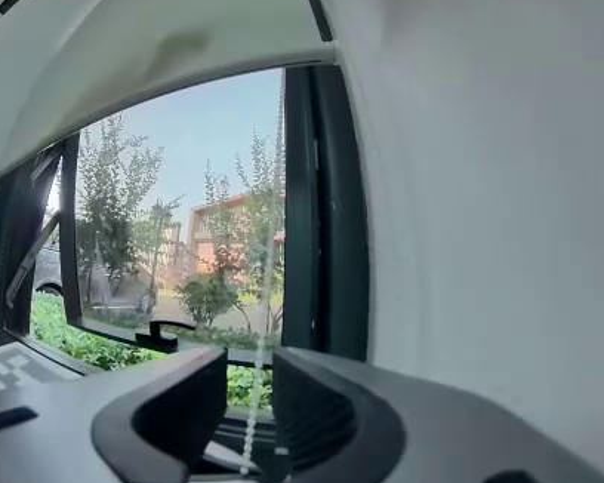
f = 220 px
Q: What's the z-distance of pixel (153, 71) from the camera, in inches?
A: 5.5 inches from the camera.
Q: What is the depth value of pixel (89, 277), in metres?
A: Estimated at 0.449 metres.
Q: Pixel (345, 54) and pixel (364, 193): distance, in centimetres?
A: Looks like 19.2 centimetres.
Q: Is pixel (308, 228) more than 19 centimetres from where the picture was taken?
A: yes
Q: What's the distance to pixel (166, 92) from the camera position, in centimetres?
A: Pixel (166, 92) sits about 14.4 centimetres away.
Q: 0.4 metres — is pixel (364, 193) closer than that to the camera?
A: yes
